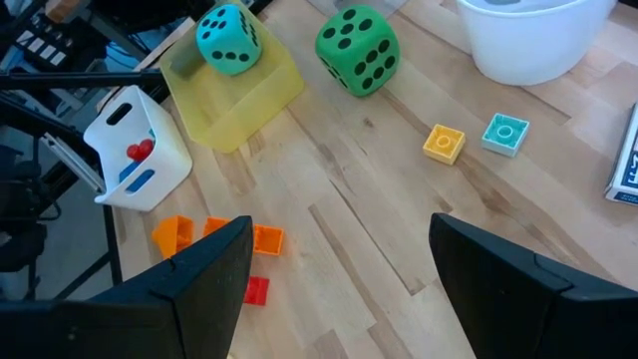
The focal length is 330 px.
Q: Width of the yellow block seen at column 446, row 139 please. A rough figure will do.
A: 0.04 m
